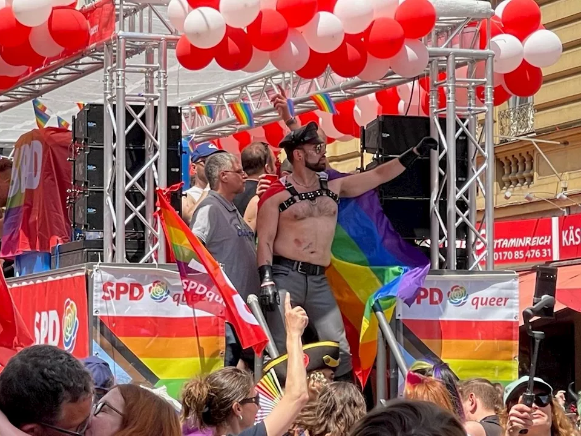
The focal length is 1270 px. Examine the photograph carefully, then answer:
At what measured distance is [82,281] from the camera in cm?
861

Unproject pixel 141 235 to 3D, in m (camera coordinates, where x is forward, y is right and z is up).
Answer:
(9.04, -1.06, -0.13)

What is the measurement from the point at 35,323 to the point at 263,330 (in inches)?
82.4

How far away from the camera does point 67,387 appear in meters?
3.00

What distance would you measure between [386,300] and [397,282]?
0.22 meters

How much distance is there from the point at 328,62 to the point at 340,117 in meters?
4.34

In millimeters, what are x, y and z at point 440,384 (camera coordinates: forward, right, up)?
(4989, 588, -650)

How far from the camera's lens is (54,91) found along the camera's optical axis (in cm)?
1353

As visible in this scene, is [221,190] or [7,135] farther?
[7,135]

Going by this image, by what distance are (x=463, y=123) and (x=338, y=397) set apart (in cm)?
535

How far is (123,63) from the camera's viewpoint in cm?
884

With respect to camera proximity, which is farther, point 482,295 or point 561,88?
point 561,88

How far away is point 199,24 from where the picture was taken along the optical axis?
341 inches

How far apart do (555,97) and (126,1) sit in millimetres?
9859

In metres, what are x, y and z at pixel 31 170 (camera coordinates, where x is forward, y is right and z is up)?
(10.50, -2.15, 0.39)

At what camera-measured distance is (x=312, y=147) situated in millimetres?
8876

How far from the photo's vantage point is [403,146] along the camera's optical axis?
10102 millimetres

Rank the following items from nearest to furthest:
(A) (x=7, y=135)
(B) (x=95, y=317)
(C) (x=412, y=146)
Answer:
(B) (x=95, y=317), (C) (x=412, y=146), (A) (x=7, y=135)

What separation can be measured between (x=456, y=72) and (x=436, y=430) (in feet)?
26.5

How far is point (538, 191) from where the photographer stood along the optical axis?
17.7m

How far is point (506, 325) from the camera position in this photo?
9513 millimetres

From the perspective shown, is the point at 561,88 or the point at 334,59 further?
the point at 561,88

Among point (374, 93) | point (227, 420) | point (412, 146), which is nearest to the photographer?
point (227, 420)
